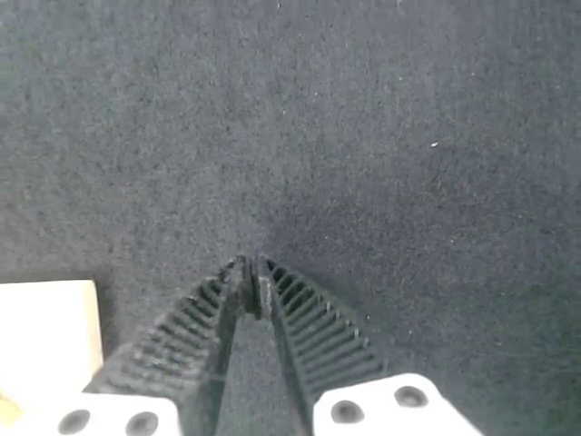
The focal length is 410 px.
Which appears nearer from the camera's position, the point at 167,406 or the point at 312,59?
the point at 167,406

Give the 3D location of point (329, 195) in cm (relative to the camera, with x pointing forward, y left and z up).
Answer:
(13.7, -1.5, 0.5)

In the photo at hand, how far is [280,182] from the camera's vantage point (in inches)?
5.41

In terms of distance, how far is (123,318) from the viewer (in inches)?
5.53

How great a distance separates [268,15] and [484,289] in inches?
4.53

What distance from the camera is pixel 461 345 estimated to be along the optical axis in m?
0.139

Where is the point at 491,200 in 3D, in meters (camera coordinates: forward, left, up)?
(0.137, -0.068, 0.004)

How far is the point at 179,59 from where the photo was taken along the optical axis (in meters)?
0.136

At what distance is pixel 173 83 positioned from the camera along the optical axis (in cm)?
13.6

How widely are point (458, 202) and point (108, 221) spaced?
0.384 feet

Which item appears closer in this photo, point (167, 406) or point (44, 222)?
point (167, 406)

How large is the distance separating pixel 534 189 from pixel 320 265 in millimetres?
75

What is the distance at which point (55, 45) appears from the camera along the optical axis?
13.6 cm

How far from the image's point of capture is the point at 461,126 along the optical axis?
5.35 inches

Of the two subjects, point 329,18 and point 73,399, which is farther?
point 329,18

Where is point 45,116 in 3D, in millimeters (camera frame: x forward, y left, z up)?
(138, 80, 32)

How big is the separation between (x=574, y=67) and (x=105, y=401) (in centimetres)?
16.2

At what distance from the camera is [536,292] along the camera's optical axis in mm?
138

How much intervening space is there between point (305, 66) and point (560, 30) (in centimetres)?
8.4

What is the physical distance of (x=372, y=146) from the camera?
0.137 metres

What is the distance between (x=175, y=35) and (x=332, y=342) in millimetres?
108
